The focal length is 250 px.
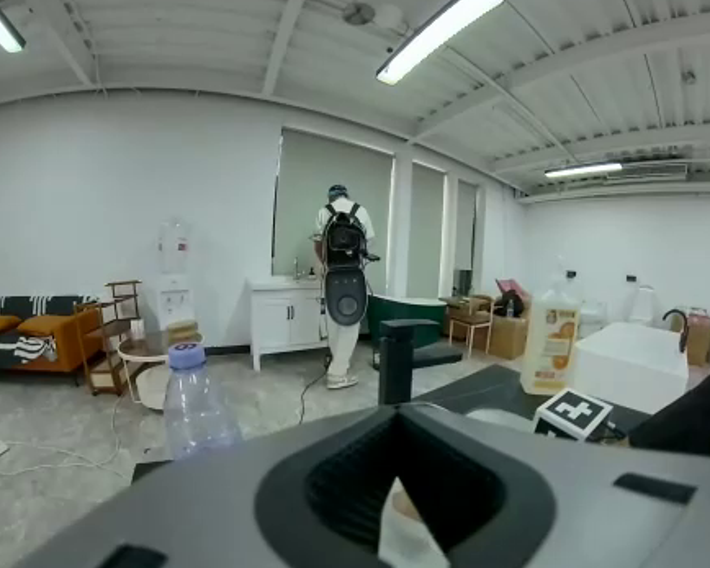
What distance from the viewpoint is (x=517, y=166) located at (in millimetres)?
3143

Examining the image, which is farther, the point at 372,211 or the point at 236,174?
the point at 372,211

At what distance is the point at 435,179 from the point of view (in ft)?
11.569

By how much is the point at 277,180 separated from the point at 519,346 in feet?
11.049

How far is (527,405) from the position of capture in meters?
0.396

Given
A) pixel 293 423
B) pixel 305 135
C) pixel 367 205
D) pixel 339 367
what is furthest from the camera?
pixel 367 205

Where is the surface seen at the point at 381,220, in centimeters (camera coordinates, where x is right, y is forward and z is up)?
(35.0, 322.3, 85.9)

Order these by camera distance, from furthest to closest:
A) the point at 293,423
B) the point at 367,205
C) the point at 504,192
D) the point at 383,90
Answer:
the point at 504,192, the point at 367,205, the point at 383,90, the point at 293,423

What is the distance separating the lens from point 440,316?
2.975 meters

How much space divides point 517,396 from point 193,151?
3082mm

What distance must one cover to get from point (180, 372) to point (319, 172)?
9.764 ft

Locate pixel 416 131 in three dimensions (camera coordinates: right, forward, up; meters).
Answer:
(0.757, 2.876, 2.022)

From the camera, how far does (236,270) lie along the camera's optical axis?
8.141 feet

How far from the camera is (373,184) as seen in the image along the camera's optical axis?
10.245ft

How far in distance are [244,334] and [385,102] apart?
3.042 metres

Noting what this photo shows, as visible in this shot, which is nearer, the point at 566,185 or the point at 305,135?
the point at 305,135

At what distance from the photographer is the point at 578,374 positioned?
1.178m

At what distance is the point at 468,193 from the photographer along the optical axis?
3.847 metres

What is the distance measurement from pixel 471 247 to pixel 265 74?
3.875m

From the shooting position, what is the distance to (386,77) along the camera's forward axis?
1.665 metres

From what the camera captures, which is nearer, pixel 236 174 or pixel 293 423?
pixel 293 423

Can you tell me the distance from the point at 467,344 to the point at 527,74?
116.52 inches

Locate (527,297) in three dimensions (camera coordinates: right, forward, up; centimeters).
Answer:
(267.8, 326.1, -20.2)
